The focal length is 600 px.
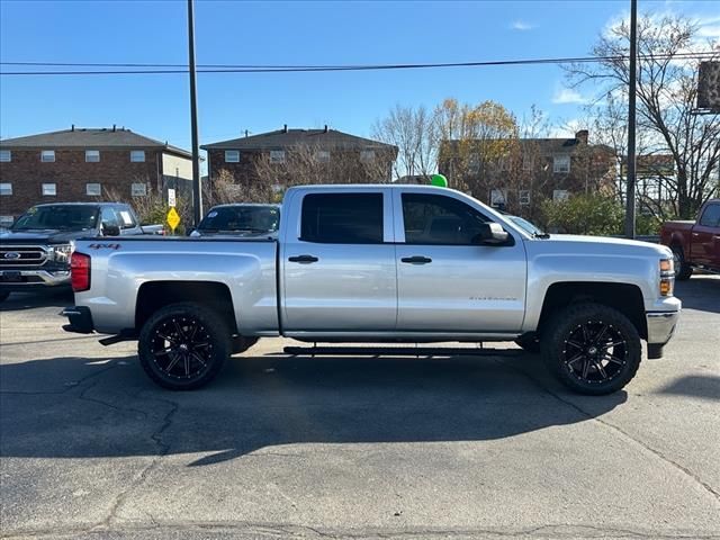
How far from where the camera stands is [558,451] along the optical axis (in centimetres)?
431

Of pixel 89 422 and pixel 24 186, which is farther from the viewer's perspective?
pixel 24 186

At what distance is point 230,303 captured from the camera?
5.98 meters

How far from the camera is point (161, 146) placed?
157 ft

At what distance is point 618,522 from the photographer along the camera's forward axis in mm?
3314

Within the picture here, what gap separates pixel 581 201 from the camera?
22.9 meters

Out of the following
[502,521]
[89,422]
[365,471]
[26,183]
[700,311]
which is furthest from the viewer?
[26,183]

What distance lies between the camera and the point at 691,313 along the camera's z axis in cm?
1029

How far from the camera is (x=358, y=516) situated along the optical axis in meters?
3.41

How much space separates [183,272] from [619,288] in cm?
414

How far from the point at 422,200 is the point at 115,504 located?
3.67 meters

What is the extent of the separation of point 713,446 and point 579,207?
19515mm

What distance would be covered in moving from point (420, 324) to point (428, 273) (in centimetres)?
49

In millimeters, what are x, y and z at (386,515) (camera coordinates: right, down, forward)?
(151, 1401, 3410)

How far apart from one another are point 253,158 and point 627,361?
4249cm

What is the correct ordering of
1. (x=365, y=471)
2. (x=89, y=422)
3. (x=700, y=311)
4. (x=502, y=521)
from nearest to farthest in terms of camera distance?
1. (x=502, y=521)
2. (x=365, y=471)
3. (x=89, y=422)
4. (x=700, y=311)

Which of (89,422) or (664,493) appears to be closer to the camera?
(664,493)

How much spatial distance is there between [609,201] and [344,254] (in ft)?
64.3

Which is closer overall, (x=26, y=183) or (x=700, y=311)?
(x=700, y=311)

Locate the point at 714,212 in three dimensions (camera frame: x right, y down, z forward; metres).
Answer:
(7.78, -1.27, 13.12)

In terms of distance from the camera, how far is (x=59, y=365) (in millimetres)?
6992

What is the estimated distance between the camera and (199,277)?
224 inches

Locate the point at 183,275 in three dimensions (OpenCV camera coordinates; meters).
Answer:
(-1.68, 0.05, 5.70)
